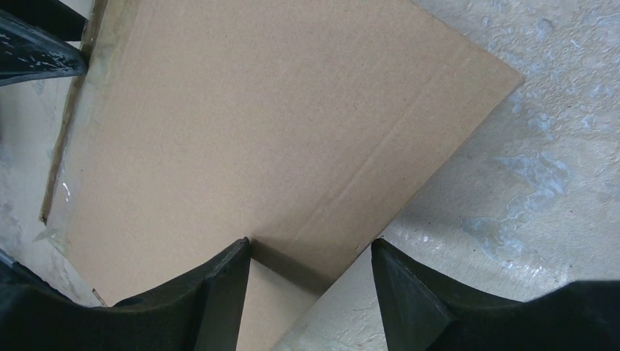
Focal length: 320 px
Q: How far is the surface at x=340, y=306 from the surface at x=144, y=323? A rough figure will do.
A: The surface at x=144, y=323 lies at a distance from the surface at x=340, y=306 of about 18cm.
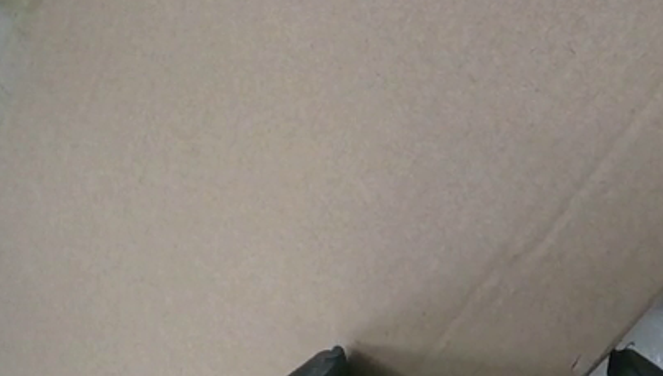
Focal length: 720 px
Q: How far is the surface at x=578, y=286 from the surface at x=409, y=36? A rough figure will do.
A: The surface at x=409, y=36 lies at a distance from the surface at x=578, y=286 of about 5cm.
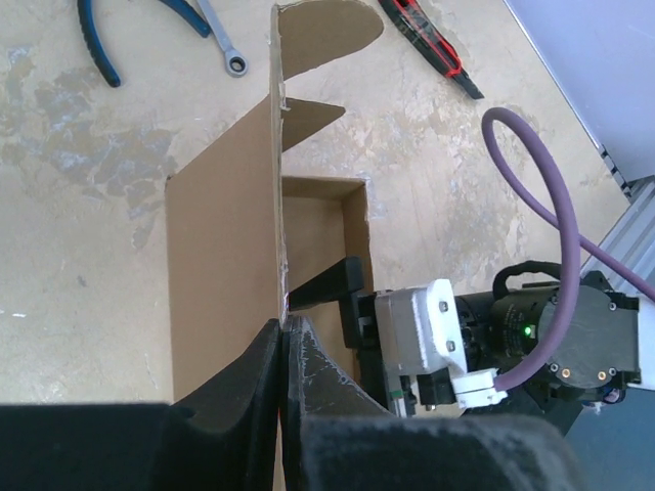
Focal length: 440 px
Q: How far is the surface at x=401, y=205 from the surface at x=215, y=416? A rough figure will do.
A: The surface at x=215, y=416 lies at a distance from the surface at x=401, y=205 of about 45cm.
